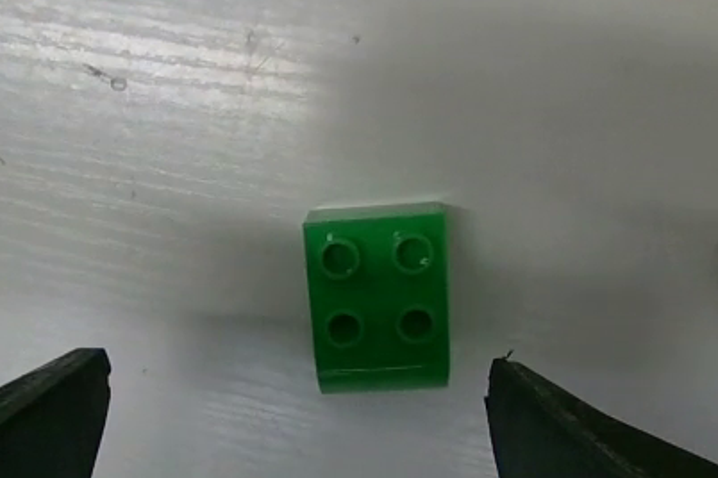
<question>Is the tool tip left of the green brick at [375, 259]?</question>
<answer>Yes.</answer>
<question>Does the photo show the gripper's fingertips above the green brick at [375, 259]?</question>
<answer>No.</answer>
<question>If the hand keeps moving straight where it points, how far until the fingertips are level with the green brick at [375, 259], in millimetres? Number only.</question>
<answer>23</answer>
